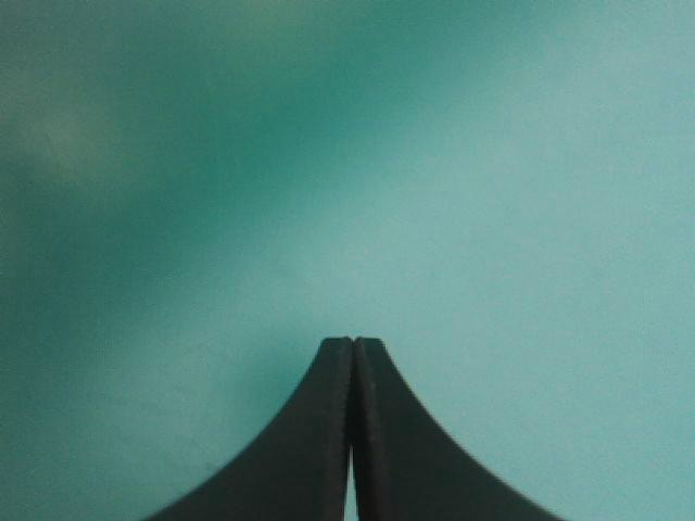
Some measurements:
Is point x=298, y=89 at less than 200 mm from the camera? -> no
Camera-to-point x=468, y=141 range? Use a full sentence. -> From the viewpoint of this photo, point x=468, y=141 is 389 mm away.
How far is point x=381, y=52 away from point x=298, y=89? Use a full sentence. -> Point x=381, y=52 and point x=298, y=89 sit about 70 mm from each other.
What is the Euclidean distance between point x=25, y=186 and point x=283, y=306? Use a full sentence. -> Measured point to point, point x=25, y=186 and point x=283, y=306 are 182 mm apart.
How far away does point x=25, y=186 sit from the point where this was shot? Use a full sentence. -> In this image, the depth of point x=25, y=186 is roughly 346 mm.
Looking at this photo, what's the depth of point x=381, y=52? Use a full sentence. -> Point x=381, y=52 lies at roughly 397 mm from the camera.
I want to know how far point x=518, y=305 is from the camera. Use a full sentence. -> Looking through the camera, point x=518, y=305 is about 368 mm away.
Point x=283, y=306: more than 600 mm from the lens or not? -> no
